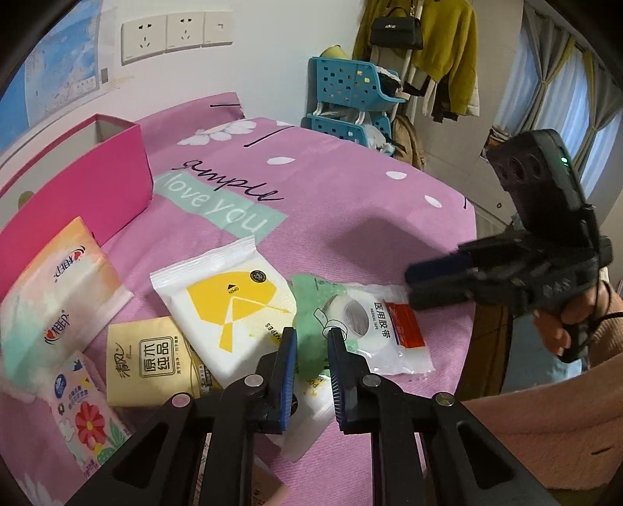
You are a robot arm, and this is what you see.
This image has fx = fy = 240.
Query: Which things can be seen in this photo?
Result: A pink box, several packets, a purple cloth, black gripper jaws, a hand-held black device, a blue rack, wall sockets, hanging clothes and curtains.
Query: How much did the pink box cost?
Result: I can't tell what the box cost from a photo.
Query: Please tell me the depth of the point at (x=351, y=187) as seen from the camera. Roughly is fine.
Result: Depth: 27 centimeters.
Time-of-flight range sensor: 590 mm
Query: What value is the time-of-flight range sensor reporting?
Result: The time-of-flight range sensor reports 590 mm.
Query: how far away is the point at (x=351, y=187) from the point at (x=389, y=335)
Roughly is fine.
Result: The distance is about 19 centimeters.
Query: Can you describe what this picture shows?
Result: Black gripper jaws reach toward a group of packets beside a pink box on a purple cloth, while a person at the right holds a black device and clothes hang in the background.
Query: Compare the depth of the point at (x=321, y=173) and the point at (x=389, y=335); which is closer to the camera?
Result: The point at (x=389, y=335).
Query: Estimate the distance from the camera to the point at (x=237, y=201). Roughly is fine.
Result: Around 23 centimeters.
